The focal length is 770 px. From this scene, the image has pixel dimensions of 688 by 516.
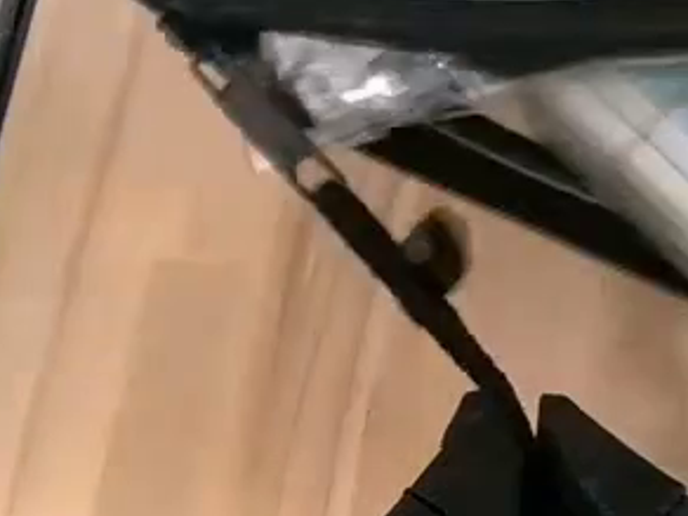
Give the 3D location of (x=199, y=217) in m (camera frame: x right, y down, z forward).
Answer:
(-0.043, -0.012, 0.246)

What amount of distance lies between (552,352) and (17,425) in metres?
0.197

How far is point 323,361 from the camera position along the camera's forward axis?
0.202m

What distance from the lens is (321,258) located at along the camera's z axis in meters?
0.211

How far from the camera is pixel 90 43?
304mm

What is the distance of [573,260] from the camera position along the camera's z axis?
0.165 metres

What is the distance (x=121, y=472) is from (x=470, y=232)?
134 millimetres

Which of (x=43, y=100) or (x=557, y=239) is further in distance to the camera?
(x=43, y=100)

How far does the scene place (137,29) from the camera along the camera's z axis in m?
0.289

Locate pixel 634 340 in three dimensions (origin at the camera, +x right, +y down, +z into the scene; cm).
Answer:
(6.0, 1.7, 15.2)

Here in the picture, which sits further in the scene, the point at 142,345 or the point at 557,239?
the point at 142,345

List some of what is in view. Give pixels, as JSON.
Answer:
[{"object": "zip slider", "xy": [267, 107]}]

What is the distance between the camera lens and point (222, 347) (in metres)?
0.227

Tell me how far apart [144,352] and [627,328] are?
15.2 cm

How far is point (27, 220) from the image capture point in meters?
0.305

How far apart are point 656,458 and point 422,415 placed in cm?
5.6

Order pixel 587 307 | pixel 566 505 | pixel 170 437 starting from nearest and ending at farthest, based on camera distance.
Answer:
pixel 566 505, pixel 587 307, pixel 170 437

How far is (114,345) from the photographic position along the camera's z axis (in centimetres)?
25.7
